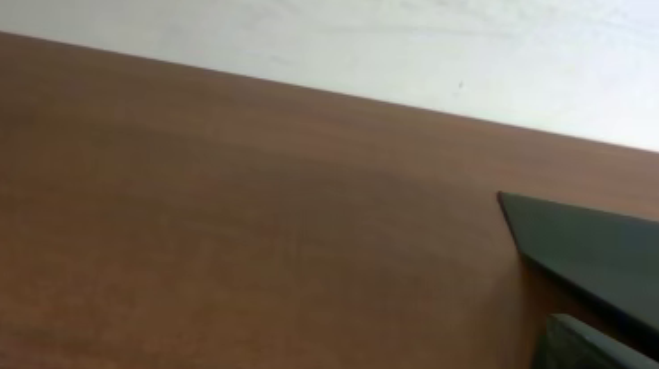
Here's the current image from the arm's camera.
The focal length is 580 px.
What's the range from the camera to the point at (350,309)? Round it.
36 centimetres.
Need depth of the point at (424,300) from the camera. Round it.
38 centimetres.
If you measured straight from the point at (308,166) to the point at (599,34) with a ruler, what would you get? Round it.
33 centimetres.
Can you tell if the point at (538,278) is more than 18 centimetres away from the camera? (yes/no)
Yes.
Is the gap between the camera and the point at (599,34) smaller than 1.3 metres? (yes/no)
Yes.
